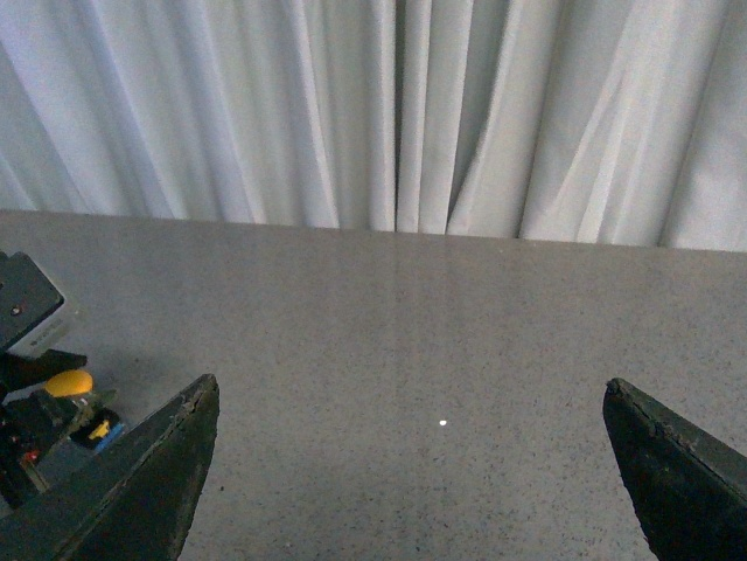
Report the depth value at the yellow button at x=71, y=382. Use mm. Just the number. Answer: 324
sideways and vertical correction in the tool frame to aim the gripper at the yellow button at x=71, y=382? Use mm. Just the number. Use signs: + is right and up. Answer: -221, -151
